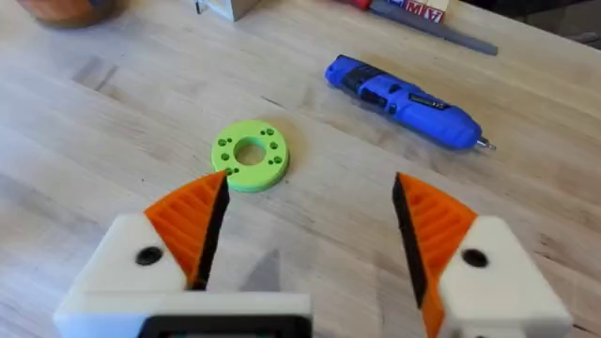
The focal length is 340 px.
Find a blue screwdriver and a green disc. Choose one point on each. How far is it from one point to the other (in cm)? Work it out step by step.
Blue screwdriver: pixel (435, 117), depth ≈ 40.6 cm
Green disc: pixel (251, 178), depth ≈ 38.4 cm
Offset in the image plane ≈ 22.5 cm
Depth offset = 40.6 - 38.4 = 2.2 cm
Total distance = √(offset in the image plane² + depth offset²) = √(22.5² + 2.2²) = 22.6 cm
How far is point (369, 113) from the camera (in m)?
0.45
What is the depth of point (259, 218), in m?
0.39
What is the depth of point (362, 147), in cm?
43.0
